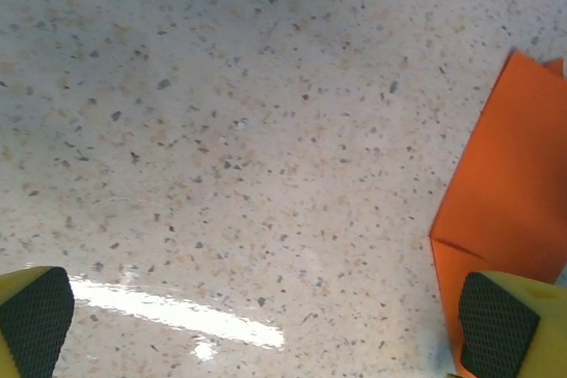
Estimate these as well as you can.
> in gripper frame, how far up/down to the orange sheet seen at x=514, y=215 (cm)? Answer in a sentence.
Shift 5.9 cm down.
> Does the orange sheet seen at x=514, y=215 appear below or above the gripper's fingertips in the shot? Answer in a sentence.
The orange sheet seen at x=514, y=215 appears above the gripper's fingertips in the shot.
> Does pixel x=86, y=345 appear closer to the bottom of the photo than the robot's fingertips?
Yes.
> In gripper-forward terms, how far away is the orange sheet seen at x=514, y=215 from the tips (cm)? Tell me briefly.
10.5 cm more.
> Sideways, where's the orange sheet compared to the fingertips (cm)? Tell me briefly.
Looks like 13.1 cm to the right.
